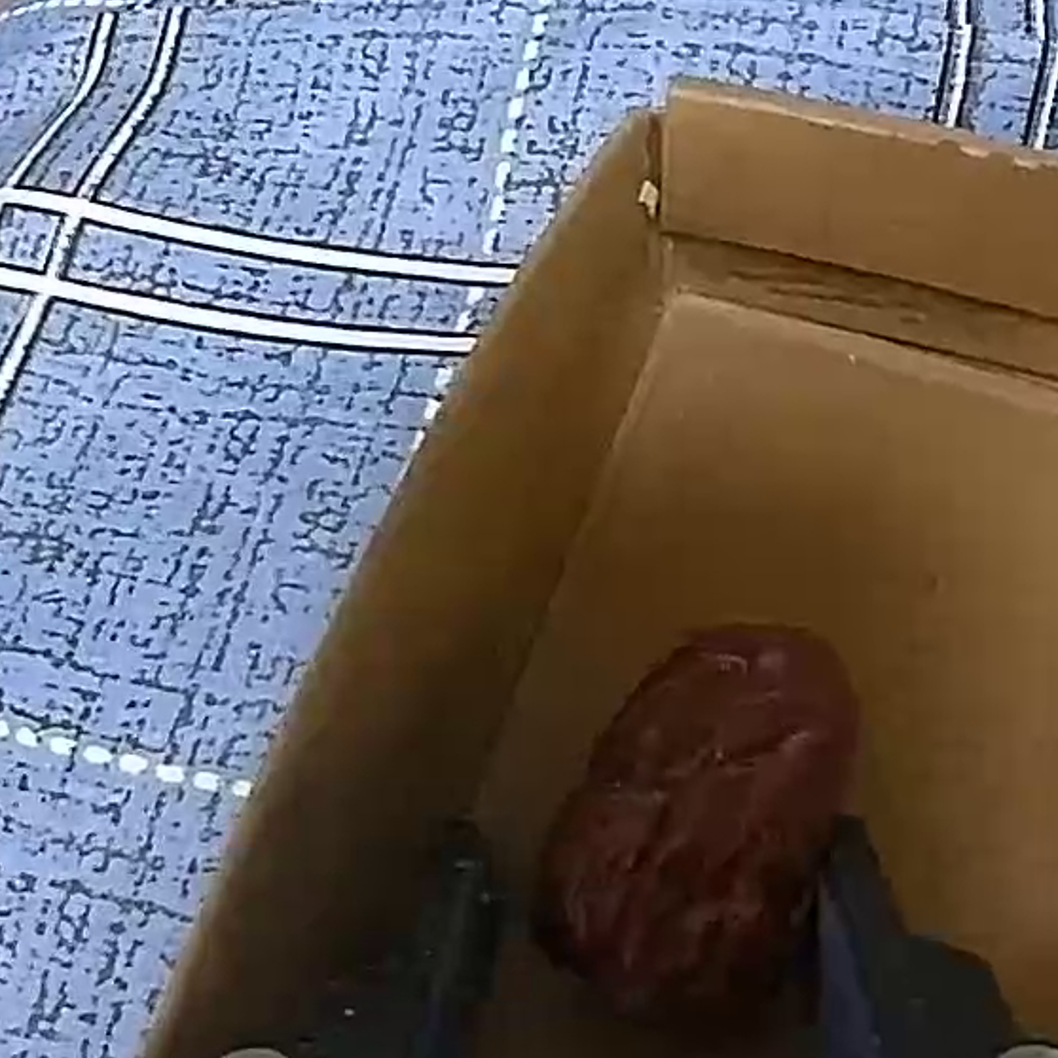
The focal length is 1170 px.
Given that the cardboard box seen at x=1032, y=334 won't move, must the dark red date go left or right to reach it?
Right
Is the dark red date too wide to fit between the fingers when they open to 6 centimeters? Yes or no?
No
Quick one: in the image, is the dark red date down or up from the cardboard box seen at x=1032, y=334?
Down
